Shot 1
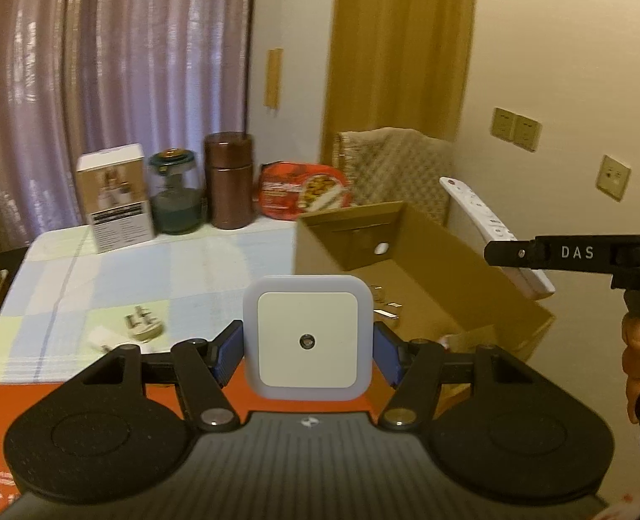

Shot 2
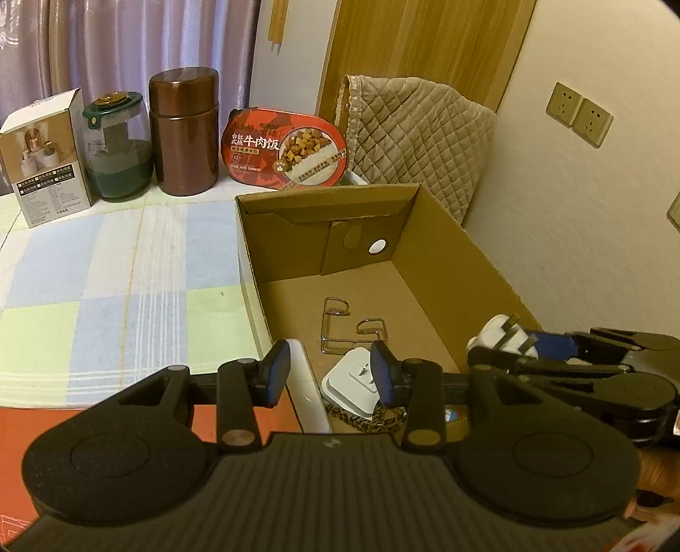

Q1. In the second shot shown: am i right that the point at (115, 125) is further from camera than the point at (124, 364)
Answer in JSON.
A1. {"answer": true}

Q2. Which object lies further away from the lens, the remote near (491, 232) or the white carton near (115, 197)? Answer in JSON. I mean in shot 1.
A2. {"answer": "white carton"}

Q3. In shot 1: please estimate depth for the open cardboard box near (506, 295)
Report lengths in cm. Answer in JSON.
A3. {"answer_cm": 38.7}

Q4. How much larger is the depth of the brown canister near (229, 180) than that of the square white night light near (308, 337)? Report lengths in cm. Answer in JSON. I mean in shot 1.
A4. {"answer_cm": 46.9}

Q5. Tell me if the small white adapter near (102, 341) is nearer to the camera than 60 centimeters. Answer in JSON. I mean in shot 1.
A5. {"answer": true}

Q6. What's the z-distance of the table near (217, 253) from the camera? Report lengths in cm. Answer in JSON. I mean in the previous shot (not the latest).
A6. {"answer_cm": 59.2}

